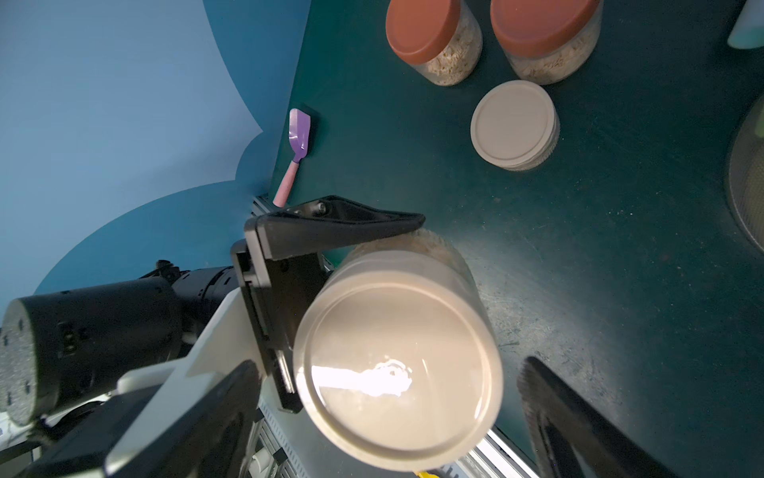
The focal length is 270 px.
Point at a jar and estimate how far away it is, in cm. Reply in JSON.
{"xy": [433, 28], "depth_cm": 27.5}
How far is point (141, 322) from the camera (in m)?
0.16
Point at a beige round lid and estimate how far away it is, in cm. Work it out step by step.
Position in the image: (396, 355)
Edges: (295, 370), (500, 370)
Size in pixels = 500 - 295 = 205 px
True size ≈ 7.5 cm
Distance from the camera = focal length * true size / size in pixels = 270 * 7.5 / 205 = 9.9 cm
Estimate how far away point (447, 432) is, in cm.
9.9
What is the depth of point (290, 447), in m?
0.69
